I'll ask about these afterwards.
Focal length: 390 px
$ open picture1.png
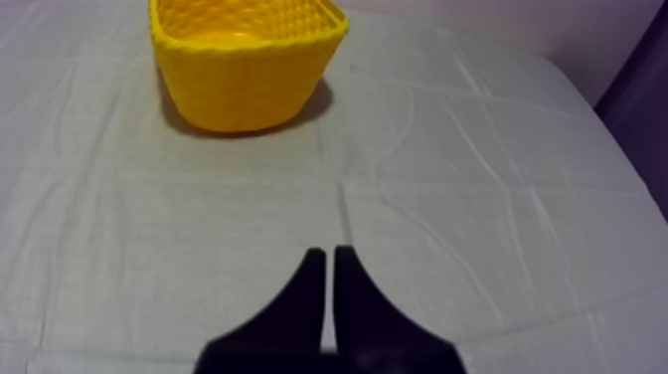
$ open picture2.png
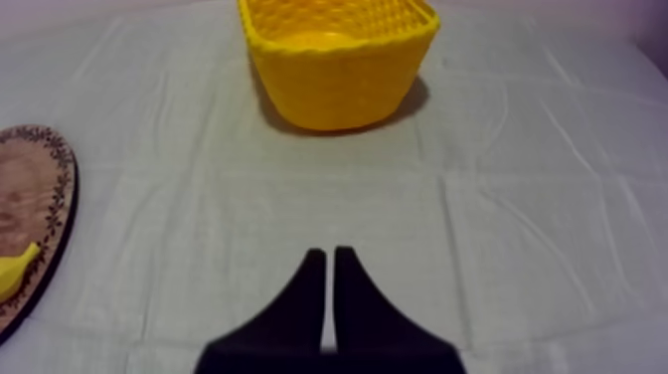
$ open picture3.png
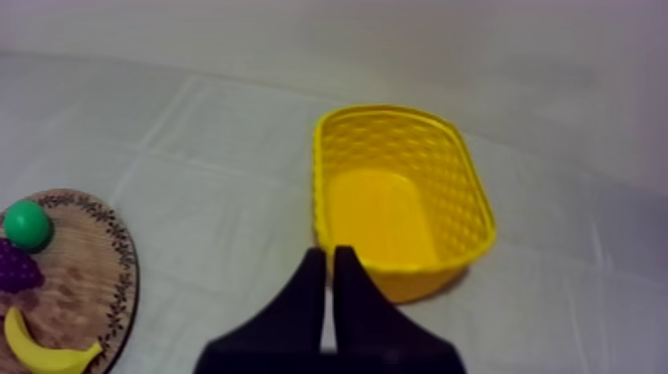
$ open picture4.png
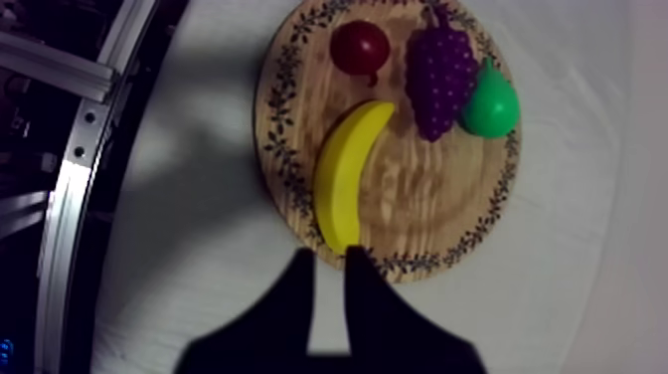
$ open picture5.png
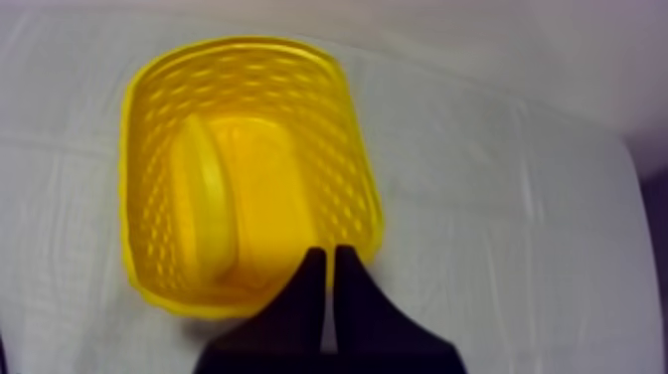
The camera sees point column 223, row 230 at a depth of 324 millimeters.
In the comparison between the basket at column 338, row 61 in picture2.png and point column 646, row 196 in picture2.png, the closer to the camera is the basket at column 338, row 61 in picture2.png.
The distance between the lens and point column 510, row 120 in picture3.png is 567 millimeters.
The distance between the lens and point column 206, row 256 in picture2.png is 284 millimeters.
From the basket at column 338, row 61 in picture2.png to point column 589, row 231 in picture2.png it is 278 millimeters.
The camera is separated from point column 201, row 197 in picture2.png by 317 millimeters.
